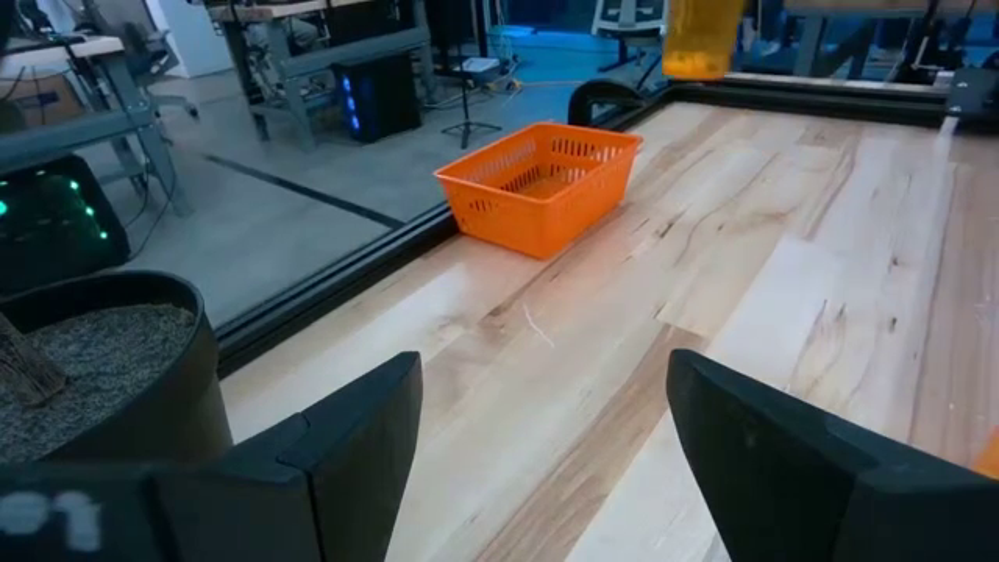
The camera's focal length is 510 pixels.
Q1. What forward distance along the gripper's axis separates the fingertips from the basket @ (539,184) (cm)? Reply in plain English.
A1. Measured along the approach axis, the fingertips are short of the basket @ (539,184) by 40.2 cm.

